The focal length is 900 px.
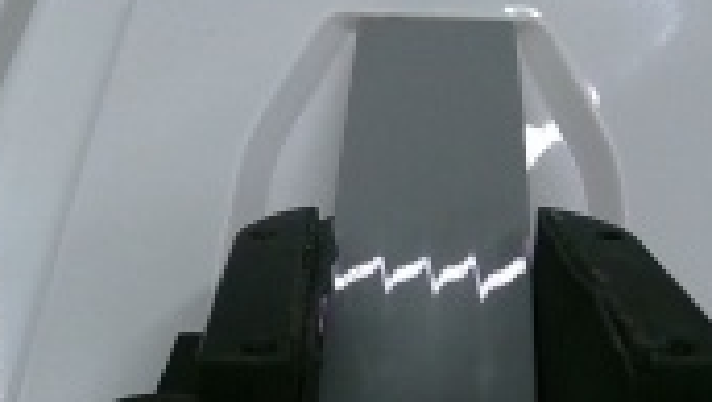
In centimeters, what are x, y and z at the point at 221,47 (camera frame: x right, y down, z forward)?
(-2.4, -2.7, 16.1)

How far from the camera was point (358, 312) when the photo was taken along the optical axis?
9.7cm

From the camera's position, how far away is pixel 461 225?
10.5 cm

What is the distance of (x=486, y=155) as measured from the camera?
0.114m

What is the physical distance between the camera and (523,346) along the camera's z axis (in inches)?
3.79

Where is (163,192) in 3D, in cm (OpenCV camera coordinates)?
(-2.9, -0.1, 13.8)

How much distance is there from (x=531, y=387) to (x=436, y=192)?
0.026 meters

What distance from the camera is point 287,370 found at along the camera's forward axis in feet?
0.244

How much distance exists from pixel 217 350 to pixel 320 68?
0.086 meters

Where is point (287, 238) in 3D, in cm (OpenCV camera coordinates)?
(-0.7, 0.4, 9.7)

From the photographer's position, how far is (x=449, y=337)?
0.096 meters

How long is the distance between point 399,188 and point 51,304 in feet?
0.170

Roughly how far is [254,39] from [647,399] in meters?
0.108

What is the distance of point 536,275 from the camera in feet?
0.325

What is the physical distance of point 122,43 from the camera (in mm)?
162

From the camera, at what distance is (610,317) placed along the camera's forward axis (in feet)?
0.260

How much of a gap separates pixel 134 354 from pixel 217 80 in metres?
0.056

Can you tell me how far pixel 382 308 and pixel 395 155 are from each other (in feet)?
0.075
